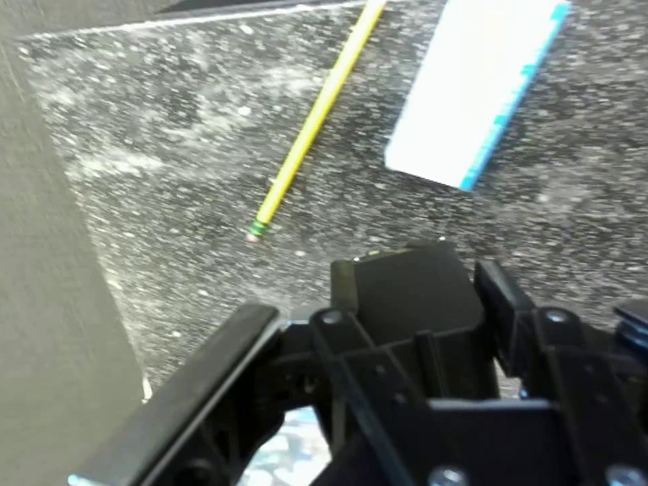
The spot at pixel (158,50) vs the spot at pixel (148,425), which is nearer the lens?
the spot at pixel (148,425)
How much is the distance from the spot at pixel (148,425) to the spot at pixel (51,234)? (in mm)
about 1489 mm
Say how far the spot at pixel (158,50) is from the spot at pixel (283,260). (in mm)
about 160 mm
